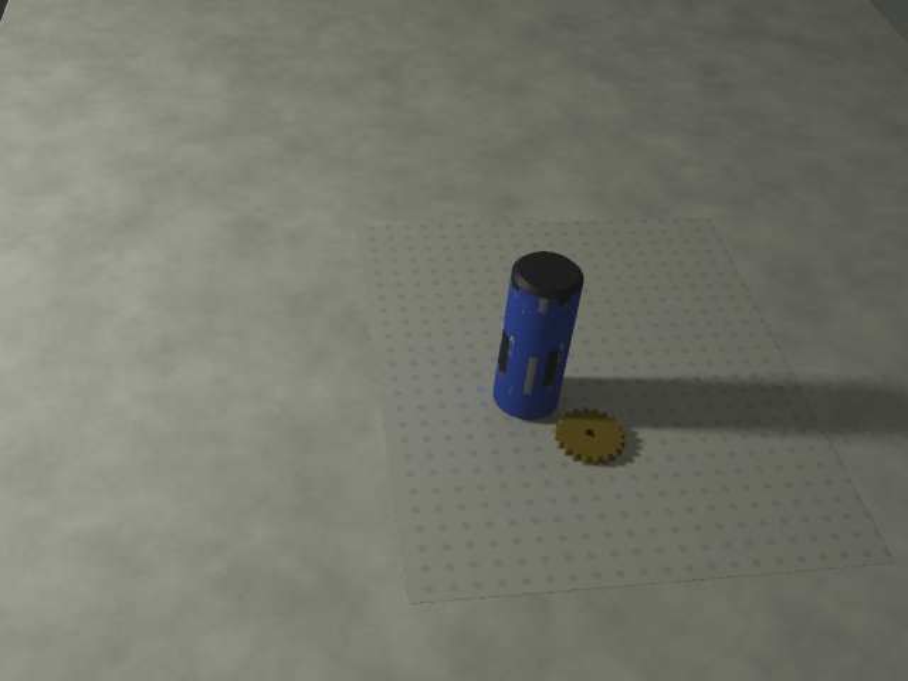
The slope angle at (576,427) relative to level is 0°.
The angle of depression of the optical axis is 42°.
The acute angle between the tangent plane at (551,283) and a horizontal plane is 1°.
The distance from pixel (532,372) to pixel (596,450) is 8 centimeters.
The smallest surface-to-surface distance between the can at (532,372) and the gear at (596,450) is 1 centimeter.
